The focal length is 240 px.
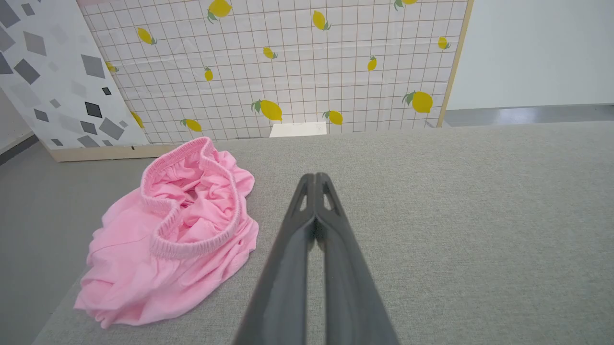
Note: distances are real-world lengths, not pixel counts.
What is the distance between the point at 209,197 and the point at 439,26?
2.865 ft

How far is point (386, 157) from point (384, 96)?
610mm

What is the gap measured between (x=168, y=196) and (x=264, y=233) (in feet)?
0.387

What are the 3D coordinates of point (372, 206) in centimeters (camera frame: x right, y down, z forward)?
(8.1, 5.2, 28.4)

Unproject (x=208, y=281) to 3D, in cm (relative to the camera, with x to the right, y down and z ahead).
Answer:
(-9.0, 10.9, 21.4)

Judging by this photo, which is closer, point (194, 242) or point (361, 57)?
point (194, 242)

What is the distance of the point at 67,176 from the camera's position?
107.2cm

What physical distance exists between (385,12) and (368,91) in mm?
257

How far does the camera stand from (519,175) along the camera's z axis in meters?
0.304

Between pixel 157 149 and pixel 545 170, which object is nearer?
pixel 545 170

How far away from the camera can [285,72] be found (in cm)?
85.0

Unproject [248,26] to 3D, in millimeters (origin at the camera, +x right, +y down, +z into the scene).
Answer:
(-188, -450, 762)

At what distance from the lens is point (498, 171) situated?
0.314 m

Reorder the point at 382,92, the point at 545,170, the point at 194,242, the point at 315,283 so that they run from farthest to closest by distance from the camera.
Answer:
the point at 382,92 > the point at 545,170 > the point at 315,283 > the point at 194,242

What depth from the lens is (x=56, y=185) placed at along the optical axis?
1.023m

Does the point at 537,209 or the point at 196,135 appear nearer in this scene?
the point at 537,209

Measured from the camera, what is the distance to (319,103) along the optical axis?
0.918 m

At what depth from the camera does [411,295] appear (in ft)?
0.665

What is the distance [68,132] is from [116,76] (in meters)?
0.448

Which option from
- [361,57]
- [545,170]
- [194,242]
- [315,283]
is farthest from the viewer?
[361,57]

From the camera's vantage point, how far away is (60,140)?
1.056 metres

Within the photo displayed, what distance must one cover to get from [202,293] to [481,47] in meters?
1.233

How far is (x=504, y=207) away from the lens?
0.264 meters
